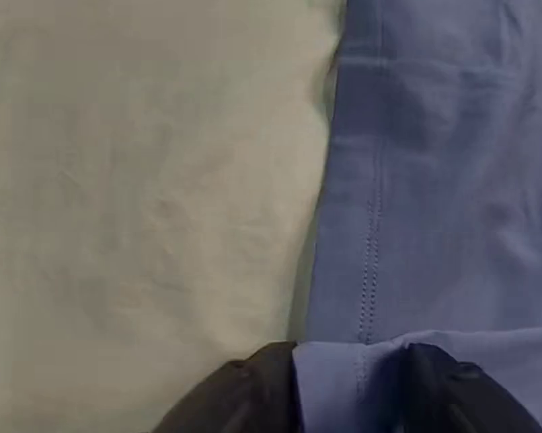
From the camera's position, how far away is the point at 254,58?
0.155m

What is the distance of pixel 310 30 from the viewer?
0.162 meters

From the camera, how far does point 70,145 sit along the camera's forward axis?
0.143 meters

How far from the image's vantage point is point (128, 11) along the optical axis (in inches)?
6.48

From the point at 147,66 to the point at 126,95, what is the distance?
0.054 ft

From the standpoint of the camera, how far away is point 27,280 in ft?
0.422

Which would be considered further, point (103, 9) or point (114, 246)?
point (103, 9)

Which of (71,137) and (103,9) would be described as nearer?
(71,137)

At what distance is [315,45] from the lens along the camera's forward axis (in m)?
0.160

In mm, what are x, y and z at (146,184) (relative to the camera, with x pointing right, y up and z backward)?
(-48, 12, -141)

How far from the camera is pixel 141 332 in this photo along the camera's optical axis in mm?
131

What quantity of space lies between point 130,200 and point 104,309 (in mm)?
41

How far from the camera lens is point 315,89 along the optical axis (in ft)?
0.510

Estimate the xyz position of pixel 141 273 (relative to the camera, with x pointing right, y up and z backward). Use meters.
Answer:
(-0.048, -0.021, -0.135)

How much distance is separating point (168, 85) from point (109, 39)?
0.149 feet

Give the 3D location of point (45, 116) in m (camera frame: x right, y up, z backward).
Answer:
(-0.100, 0.041, -0.147)

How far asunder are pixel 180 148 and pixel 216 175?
0.018 metres

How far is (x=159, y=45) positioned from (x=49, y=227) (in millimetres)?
90

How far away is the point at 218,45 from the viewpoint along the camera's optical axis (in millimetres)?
157

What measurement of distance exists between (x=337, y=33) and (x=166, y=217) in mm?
112
